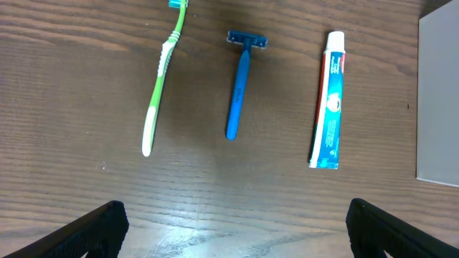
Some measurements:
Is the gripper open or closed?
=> The gripper is open, with its two dark fingers spread apart.
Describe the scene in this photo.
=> Several small personal care items lie spread out on a dark brown wooden surface. The dark tips of a gripper reach in from the bottom corners, and part of a plain grey-white object shows at the right edge.
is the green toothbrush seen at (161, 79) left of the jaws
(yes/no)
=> yes
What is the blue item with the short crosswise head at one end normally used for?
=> It looks like a razor, which is normally used for shaving hair.
